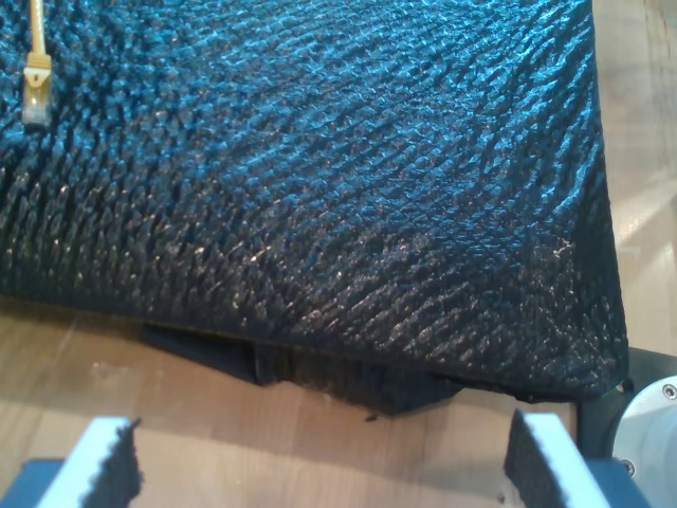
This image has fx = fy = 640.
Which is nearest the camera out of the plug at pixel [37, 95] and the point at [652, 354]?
the plug at pixel [37, 95]

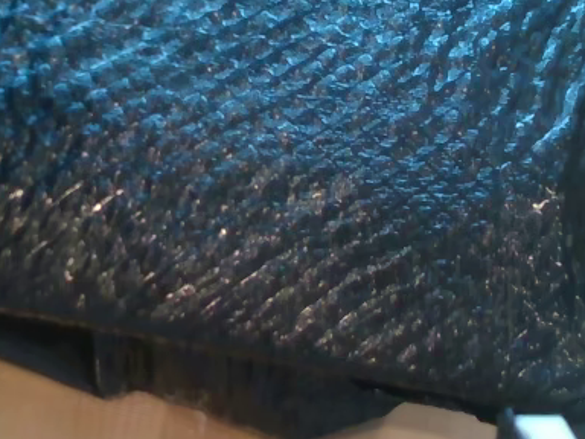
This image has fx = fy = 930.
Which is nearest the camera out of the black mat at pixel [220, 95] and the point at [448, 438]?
the black mat at pixel [220, 95]

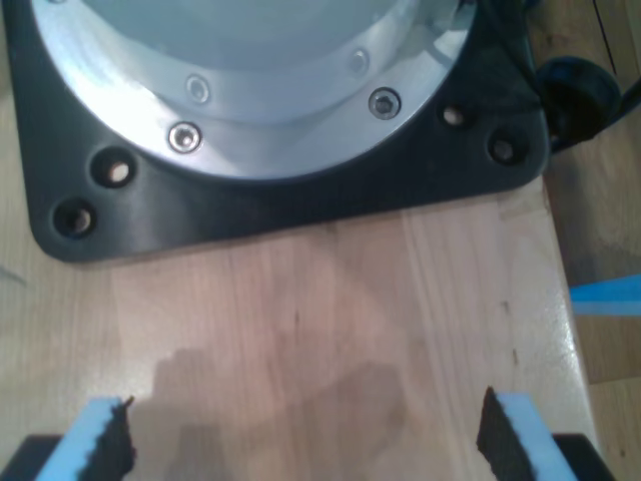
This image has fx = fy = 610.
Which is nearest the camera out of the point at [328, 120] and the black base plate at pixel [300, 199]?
the point at [328, 120]

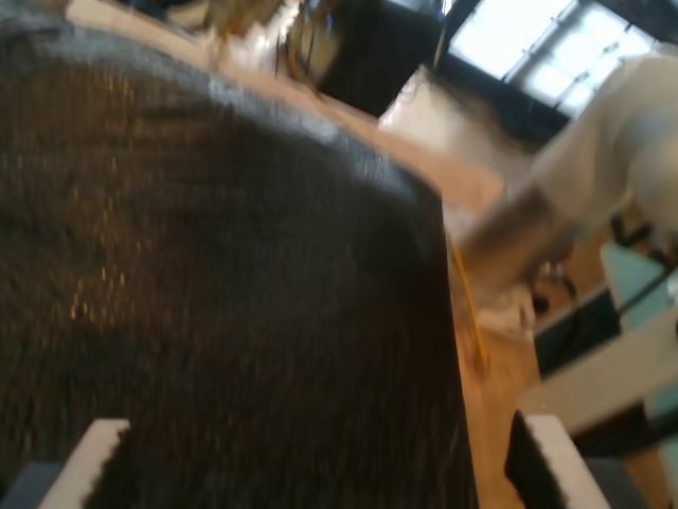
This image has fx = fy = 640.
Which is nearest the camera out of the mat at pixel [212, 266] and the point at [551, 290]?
the mat at pixel [212, 266]

